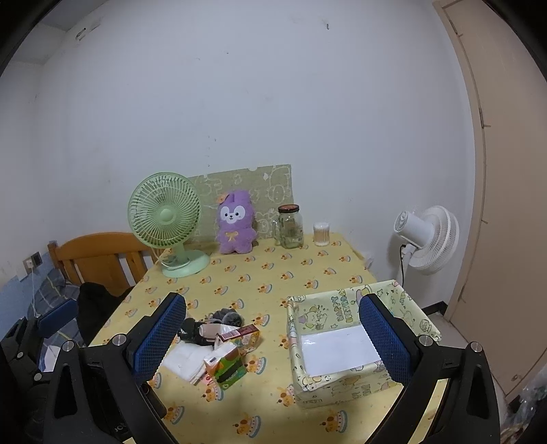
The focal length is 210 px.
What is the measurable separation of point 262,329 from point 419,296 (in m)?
1.115

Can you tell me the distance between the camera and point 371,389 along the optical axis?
0.204m

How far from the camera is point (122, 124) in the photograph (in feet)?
2.069

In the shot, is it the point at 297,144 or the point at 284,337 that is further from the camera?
the point at 297,144

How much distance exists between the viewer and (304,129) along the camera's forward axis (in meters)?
0.697

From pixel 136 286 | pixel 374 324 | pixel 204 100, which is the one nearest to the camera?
pixel 374 324

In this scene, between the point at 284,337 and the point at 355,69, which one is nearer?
the point at 284,337

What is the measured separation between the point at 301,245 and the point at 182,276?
41.1 cm

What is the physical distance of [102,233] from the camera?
77.1cm

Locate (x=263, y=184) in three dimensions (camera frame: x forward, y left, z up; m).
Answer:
(0.767, 0.031, 0.189)

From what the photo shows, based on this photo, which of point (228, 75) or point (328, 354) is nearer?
point (328, 354)

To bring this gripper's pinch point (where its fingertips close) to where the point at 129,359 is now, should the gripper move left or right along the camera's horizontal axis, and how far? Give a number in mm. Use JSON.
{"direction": "left", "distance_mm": 56}

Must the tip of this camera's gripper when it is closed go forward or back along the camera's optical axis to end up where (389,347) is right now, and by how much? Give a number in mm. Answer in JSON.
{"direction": "back", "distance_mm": 58}

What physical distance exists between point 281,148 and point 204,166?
0.292 m

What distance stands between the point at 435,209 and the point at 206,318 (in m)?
0.892

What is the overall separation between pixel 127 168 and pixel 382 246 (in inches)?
46.19

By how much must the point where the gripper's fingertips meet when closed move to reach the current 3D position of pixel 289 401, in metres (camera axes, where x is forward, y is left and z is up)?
(0.105, -0.024, -0.203)

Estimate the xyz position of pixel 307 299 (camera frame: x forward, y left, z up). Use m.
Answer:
(0.321, -0.056, -0.102)

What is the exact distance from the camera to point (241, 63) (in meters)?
0.588

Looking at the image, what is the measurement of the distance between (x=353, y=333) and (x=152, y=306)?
48.1cm

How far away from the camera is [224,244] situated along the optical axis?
0.724 meters

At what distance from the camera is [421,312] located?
23.1cm

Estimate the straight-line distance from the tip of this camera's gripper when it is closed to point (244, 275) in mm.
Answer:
475

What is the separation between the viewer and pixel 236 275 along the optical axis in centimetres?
59.1

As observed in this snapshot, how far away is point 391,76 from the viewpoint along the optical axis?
594mm

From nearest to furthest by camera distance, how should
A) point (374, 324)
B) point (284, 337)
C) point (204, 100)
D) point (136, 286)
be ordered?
1. point (374, 324)
2. point (284, 337)
3. point (136, 286)
4. point (204, 100)

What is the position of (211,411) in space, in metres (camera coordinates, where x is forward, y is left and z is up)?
(0.219, 0.089, -0.258)
